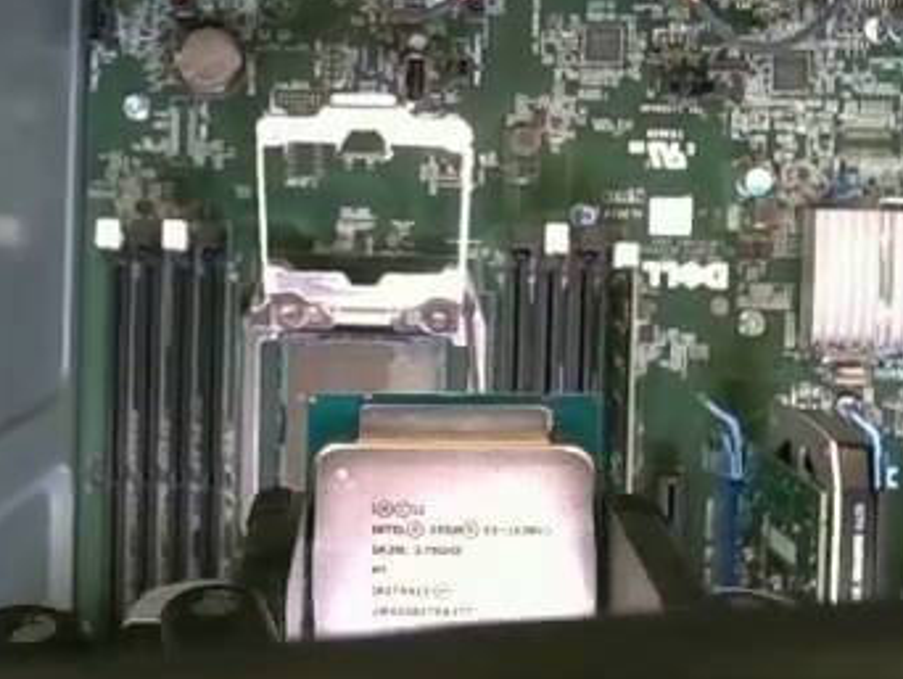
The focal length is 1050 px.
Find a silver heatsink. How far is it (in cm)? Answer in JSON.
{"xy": [880, 284], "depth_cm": 31.3}
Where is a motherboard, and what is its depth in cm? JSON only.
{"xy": [737, 210], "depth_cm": 32.4}
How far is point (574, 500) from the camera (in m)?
0.19
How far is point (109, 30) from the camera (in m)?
0.33
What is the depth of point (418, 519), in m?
0.19
